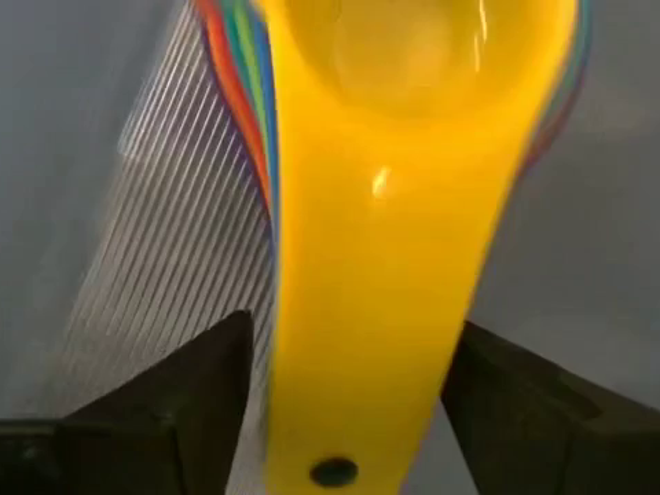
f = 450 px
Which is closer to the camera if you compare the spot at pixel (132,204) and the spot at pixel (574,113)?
The spot at pixel (132,204)

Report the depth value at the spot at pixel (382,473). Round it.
Around 0.09 metres

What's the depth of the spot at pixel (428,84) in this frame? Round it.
Around 0.08 metres

